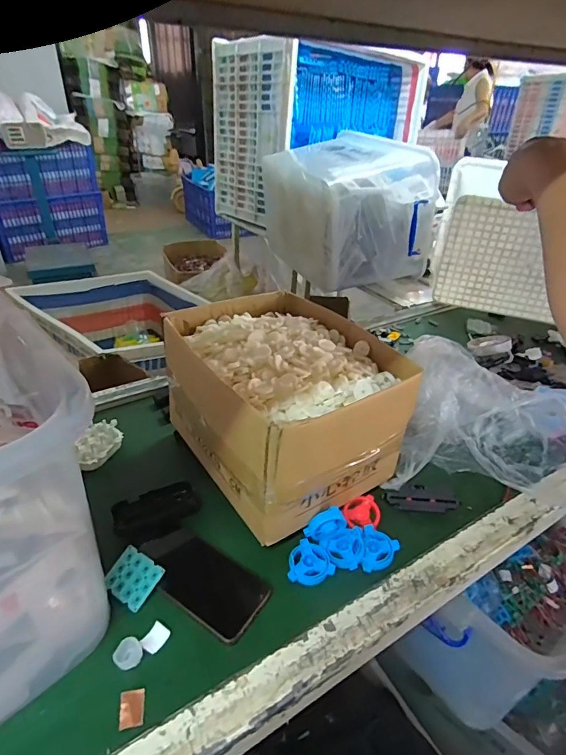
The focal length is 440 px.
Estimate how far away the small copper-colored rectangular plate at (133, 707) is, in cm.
40.7
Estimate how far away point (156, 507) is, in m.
0.572
